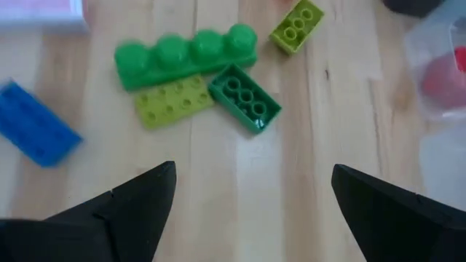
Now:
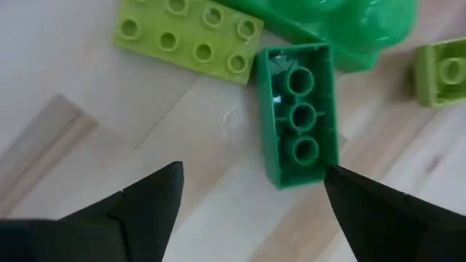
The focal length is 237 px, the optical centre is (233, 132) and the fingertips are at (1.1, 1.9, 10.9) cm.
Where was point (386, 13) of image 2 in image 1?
[240, 37]
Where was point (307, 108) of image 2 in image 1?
[246, 91]
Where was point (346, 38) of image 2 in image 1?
[237, 54]
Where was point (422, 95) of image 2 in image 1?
[288, 51]
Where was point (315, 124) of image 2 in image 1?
[255, 95]
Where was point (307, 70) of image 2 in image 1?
[232, 77]
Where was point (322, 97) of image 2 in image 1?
[247, 82]
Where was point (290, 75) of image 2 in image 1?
[227, 84]
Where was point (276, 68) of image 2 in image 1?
[220, 86]
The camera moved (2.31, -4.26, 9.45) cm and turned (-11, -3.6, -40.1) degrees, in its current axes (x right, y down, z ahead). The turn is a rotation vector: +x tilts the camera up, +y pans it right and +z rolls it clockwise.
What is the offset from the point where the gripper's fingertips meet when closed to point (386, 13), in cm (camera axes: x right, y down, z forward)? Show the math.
Match in image 1: (240, 37)
Lens distortion: small
Corrected for the turn = (240, 37) rotated by (11, 3.6, 40.1) degrees = (338, 18)
Parallax in x = 338 − 386 = -48 px
Pixels from centre = 338 − 233 = 105 px
Depth = (focal length × move right − pixels from centre × move ahead) / parallax = (237 × 2.31 − 105 × 9.45) / (-48) = (547.47 − 992.25) / (-48) = -444.78 / (-48) = 9.3 cm
Right of the camera = (x − centre x) × depth / focal length = (386 − 233) × 9.3 / 237 = 6.0 cm
Down from the camera = (y − centre y) × depth / focal length = (13 − 132) × 9.3 / 237 = -4.7 cm
From the fingertips = (right, down, depth) − fingertips = (6.0, -4.7, 9.3) − (1.1, 1.9, 10.9) = (4.9, -6.6, -1.6) cm
Would closing now pinch that exact spot? no
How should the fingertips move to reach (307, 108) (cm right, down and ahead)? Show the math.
Match in image 1: (246, 91)
Lens distortion: small
Corrected for the turn = (246, 91) rotated by (11, 3.6, 40.1) degrees = (301, 70)
Parallax in y = 70 − 108 = -38 px
Pixels from centre = 70 − 132 = -62 px
Depth = (focal length × move down − pixels from centre × move ahead) / parallax = (237 × (-4.26) − (-62) × 9.45) / (-38) = (-1009.62 − (-585.9)) / (-38) = -423.72 / (-38) = 11.2 cm
Right of the camera = (x − centre x) × depth / focal length = (307 − 233) × 11.2 / 237 = 3.5 cm
Down from the camera = (y − centre y) × depth / focal length = (108 − 132) × 11.2 / 237 = -1.1 cm
From the fingertips = (right, down, depth) − fingertips = (3.5, -1.1, 11.2) − (1.1, 1.9, 10.9) = (2.4, -3.0, 0.3) cm
Would closing now pinch that exact spot? no
